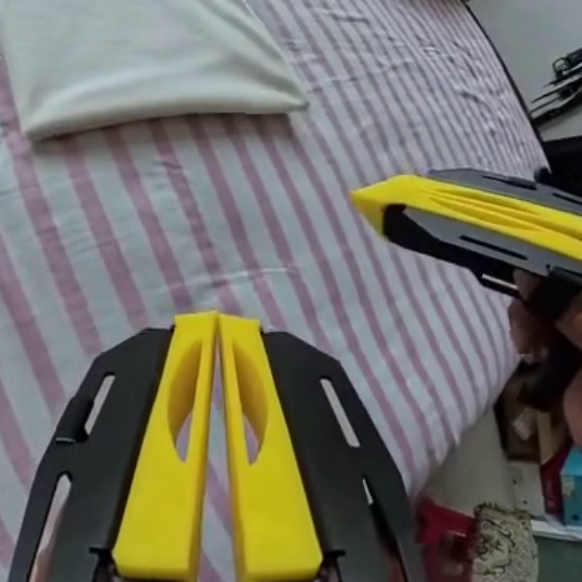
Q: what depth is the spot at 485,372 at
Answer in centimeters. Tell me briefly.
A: The spot at 485,372 sits about 44.1 cm away.
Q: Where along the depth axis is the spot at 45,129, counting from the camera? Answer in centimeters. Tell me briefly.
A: 21.4 cm from the camera.
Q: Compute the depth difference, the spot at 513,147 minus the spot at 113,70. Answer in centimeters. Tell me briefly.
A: By about 41.0 cm.
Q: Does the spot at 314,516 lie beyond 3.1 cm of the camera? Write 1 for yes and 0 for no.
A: 1
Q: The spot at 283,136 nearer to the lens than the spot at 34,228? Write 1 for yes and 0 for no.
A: 0
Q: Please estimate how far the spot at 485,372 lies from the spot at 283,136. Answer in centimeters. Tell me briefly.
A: Roughly 32.6 cm in a straight line.
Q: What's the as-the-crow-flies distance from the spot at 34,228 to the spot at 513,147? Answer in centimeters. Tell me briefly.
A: Roughly 72.8 cm.
